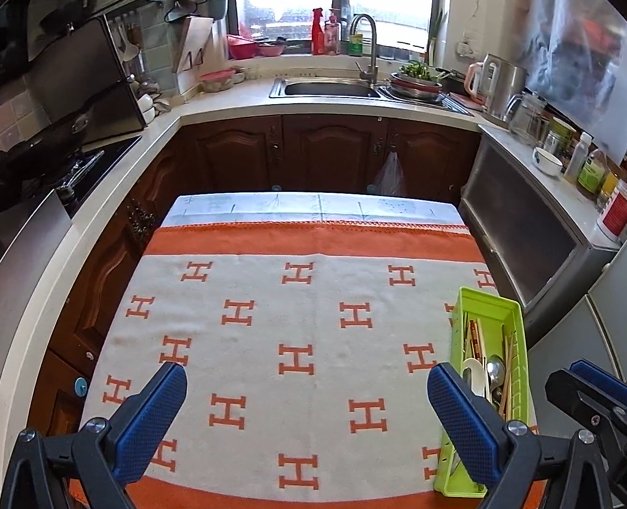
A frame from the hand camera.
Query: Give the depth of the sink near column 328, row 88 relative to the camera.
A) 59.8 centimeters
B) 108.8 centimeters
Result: B
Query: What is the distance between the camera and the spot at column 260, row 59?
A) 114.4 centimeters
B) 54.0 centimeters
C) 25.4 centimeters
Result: A
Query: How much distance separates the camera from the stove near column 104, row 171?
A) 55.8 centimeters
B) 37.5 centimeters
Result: A
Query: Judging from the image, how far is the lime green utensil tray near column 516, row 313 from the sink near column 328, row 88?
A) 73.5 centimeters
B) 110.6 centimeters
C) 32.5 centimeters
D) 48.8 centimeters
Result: B
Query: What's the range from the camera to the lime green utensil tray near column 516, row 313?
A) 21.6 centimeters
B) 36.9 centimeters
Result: B
